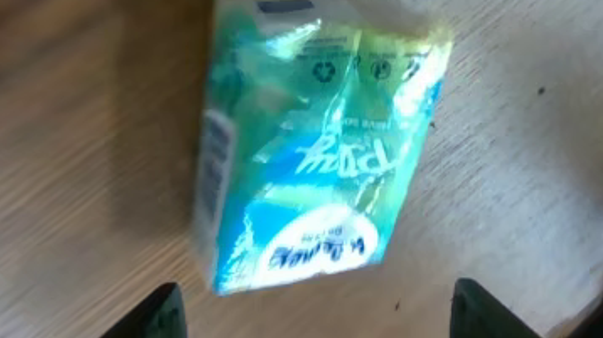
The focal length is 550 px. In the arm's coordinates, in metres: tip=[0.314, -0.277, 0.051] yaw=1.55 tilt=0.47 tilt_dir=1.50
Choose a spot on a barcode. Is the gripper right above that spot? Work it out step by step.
Barcode: pixel (216, 133)
Spot straight below the gripper: (248, 206)
Gap right in the image ~ -0.002 m
Gap up in the image ~ 0.012 m
Image right, in the arm's axes = (cos(yaw), sin(yaw)) = (cos(1.55), sin(1.55)) = (0.021, 1.000)
Image up, in the arm's axes = (-sin(yaw), cos(yaw)) = (-1.000, 0.021)
Move = gap right * image right + gap up * image up = -0.002 * (0.021, 1.000) + 0.012 * (-1.000, 0.021) = (-0.012, -0.002) m
Goal = tip + move = (0.314, -0.277) + (-0.012, -0.002) = (0.302, -0.279) m
Distance to move = sqrt((-0.012)**2 + (-0.002)**2) = 0.012 m
Lined up (within 0.02 m)? 0.012 < 0.02, so yes
